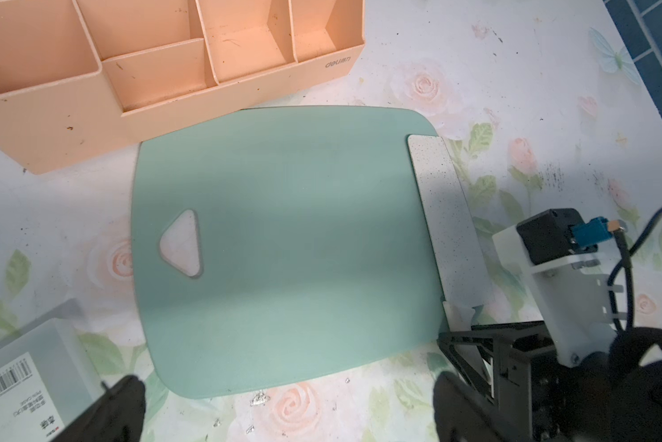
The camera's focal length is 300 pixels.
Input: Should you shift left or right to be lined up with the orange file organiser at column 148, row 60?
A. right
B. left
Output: B.
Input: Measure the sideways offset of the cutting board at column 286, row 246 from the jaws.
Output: left by 0.5 cm
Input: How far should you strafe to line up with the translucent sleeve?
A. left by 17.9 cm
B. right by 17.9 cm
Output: A.
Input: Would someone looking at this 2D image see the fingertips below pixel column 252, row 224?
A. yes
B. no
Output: A.
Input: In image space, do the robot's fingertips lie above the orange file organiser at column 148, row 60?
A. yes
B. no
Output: B.
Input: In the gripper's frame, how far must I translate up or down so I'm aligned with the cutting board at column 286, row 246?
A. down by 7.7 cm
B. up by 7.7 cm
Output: A.
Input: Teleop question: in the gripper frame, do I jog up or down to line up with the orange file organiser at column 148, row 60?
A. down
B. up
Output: B.
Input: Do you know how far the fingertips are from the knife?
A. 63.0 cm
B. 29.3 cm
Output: B.
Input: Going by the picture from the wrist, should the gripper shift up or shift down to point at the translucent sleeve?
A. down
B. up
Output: A.
